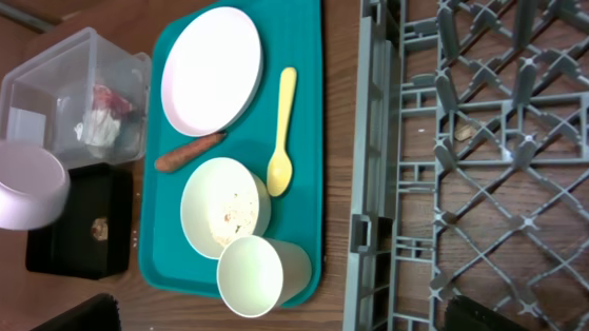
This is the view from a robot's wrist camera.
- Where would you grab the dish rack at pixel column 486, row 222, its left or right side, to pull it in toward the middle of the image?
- left
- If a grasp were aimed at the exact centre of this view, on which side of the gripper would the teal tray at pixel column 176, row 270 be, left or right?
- left
